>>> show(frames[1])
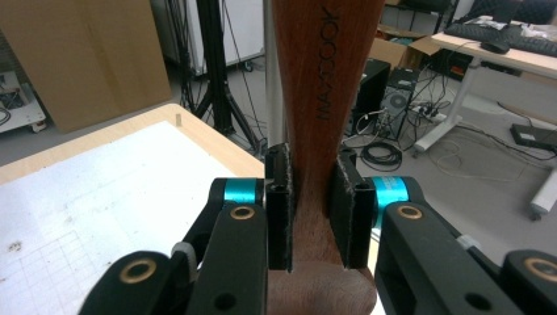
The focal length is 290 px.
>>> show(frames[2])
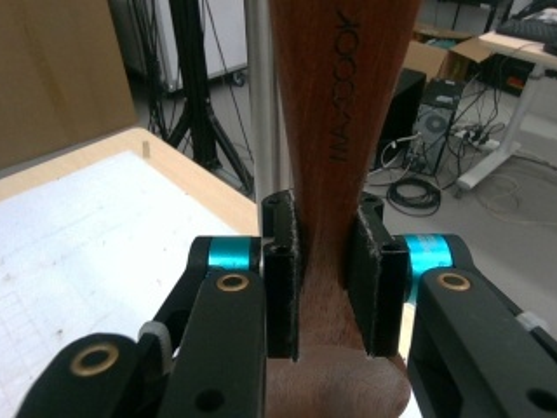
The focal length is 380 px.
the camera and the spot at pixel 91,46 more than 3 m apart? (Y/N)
N
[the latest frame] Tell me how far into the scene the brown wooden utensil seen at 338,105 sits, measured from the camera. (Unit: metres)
0.066
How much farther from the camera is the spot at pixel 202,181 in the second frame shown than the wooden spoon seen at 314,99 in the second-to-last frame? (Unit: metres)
0.574
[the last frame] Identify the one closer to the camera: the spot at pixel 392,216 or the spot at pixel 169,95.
spot at pixel 392,216
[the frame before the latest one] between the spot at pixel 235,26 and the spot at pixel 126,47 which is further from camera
spot at pixel 235,26
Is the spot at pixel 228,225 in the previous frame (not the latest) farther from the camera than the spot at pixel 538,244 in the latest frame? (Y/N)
N
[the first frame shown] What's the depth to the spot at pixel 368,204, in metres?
0.077
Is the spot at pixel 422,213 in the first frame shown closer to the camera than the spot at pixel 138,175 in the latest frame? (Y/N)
Y
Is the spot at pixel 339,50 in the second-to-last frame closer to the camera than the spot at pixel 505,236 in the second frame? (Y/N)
Y
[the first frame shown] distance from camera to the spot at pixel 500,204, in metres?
1.340
